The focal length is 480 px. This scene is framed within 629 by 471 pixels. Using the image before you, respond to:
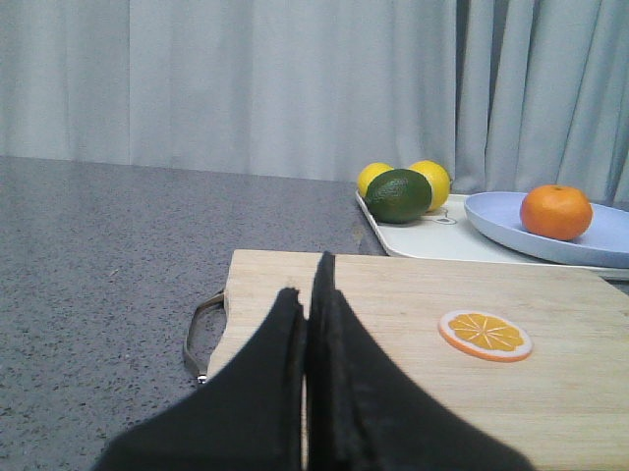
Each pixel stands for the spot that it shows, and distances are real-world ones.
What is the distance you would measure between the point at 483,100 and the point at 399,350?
58.5 cm

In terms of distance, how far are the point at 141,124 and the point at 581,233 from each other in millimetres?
617

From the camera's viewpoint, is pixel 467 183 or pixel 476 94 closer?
pixel 476 94

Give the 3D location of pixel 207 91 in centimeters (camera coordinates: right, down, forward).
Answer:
(-16.3, -18.6, 73.5)

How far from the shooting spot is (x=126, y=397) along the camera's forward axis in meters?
0.252

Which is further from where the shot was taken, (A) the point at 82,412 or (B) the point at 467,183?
(B) the point at 467,183

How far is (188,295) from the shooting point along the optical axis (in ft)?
1.200

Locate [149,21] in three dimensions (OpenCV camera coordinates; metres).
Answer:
(-0.237, -0.277, 0.697)

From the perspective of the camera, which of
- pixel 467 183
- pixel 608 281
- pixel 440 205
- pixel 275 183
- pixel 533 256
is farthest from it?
pixel 467 183

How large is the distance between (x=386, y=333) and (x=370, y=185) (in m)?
0.293

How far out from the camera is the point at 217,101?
74.2 centimetres

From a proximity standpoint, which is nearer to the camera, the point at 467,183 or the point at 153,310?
the point at 153,310

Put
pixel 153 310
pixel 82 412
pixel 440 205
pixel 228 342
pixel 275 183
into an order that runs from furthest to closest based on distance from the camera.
1. pixel 275 183
2. pixel 440 205
3. pixel 153 310
4. pixel 228 342
5. pixel 82 412

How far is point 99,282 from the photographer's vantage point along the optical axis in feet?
1.234

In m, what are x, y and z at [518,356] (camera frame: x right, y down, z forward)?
(0.122, 0.086, 0.291)

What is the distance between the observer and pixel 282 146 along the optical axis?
2.537 feet

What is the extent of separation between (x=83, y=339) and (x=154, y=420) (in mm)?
271

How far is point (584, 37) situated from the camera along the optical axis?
2.470 feet

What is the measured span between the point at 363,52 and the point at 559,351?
546 millimetres

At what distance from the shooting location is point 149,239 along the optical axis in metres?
0.471

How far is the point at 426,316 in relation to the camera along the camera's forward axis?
0.335 meters

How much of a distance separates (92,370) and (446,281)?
26.7 cm

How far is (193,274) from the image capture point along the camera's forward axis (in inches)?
15.86
